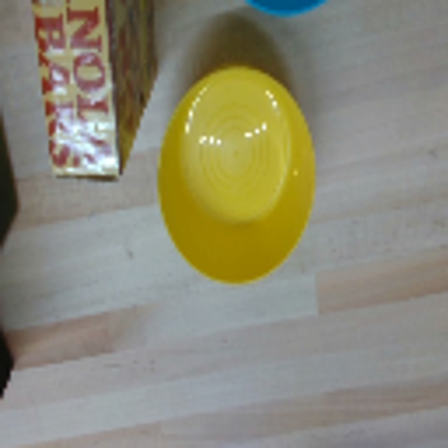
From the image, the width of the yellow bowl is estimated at eleven centimetres.
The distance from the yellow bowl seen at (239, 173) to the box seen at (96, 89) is sixteen centimetres.
